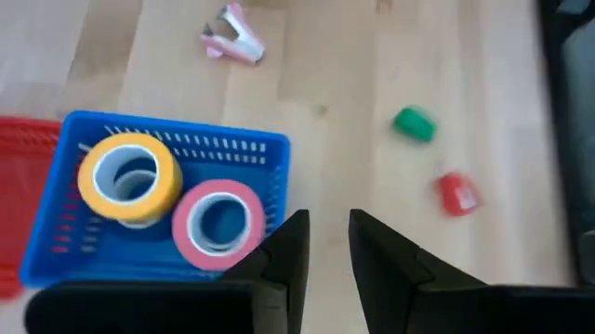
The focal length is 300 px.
- Looking at the wrist camera feed, what's the up/down separation between the pink tape roll at (211, 256) and the gripper's pointing line? (Unit: mm) Roughly is fine. Number only. Use signs: + is down.
= 66
- gap between jaw tips and the blue basket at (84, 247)? (Unit: mm) Roughly is fine. Number only.
= 198
- Does the yellow tape roll at (123, 147) sit on the left-hand side of the gripper in this picture? Return a boolean.
= True
- Along the gripper's pointing direction, would the pink tape roll at (211, 256) lie beyond a 100 mm advance? Return a boolean.
= False
- Robot self-check: advance 60 mm in gripper direction; still short of the yellow tape roll at (123, 147)? Return a boolean.
= True
